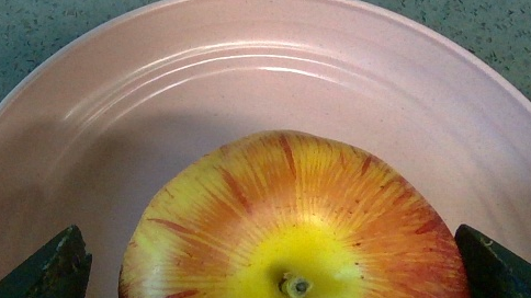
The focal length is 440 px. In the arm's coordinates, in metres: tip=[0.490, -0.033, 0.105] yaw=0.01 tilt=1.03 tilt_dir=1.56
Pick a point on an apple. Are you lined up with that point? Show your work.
Apple: at (296, 282)
Going straight down, the gripper lands at: (259, 232)
Gap right in the image ~ 0.003 m
Gap up in the image ~ -0.016 m
Image right, in the arm's axes = (cos(yaw), sin(yaw)) = (cos(0.01), sin(0.01)) = (1.000, 0.010)
Image up, in the arm's axes = (-sin(yaw), cos(yaw)) = (-0.010, 1.000)
Move = gap right * image right + gap up * image up = 0.003 * (1.000, 0.010) + (-0.016) * (-0.010, 1.000) = (0.003, -0.016) m
Goal = tip + move = (0.490, -0.033) + (0.003, -0.016) = (0.493, -0.049) m
Length of the move = sqrt(0.003**2 + (-0.016)**2) = 0.016 m
Lined up (within 0.02 m)? 0.016 < 0.02, so yes
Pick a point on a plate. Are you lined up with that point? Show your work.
Plate: at (201, 79)
Going straight down, the gripper lands at: (259, 232)
Gap right in the image ~ -0.015 m
Gap up in the image ~ 0.065 m
Image right, in the arm's axes = (cos(yaw), sin(yaw)) = (cos(0.01), sin(0.01)) = (1.000, 0.010)
Image up, in the arm's axes = (-sin(yaw), cos(yaw)) = (-0.010, 1.000)
Move = gap right * image right + gap up * image up = -0.015 * (1.000, 0.010) + 0.065 * (-0.010, 1.000) = (-0.016, 0.065) m
Goal = tip + move = (0.490, -0.033) + (-0.016, 0.065) = (0.474, 0.032) m
Length of the move = sqrt((-0.016)**2 + 0.065**2) = 0.067 m
Lined up (within 0.02 m)? 0.067 >= 0.02, so no
